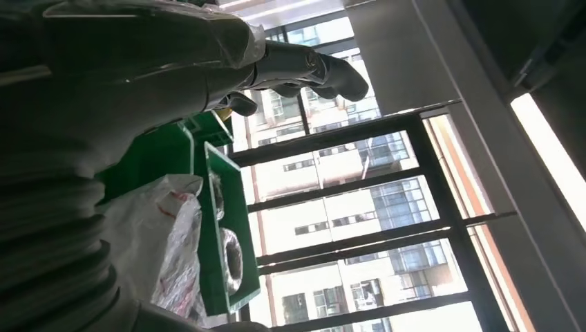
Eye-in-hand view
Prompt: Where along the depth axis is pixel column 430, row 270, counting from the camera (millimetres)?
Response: Maybe 1535 millimetres.

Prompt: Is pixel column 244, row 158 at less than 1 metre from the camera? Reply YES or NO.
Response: NO

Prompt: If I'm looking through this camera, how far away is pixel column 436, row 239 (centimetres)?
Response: 156.8 centimetres or so.

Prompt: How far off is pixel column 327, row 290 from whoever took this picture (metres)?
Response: The camera is 1.623 metres from pixel column 327, row 290.

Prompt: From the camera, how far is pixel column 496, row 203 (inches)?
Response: The depth is 58.8 inches.

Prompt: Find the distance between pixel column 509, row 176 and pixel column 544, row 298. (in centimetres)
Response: Straight line: 57.7 centimetres.

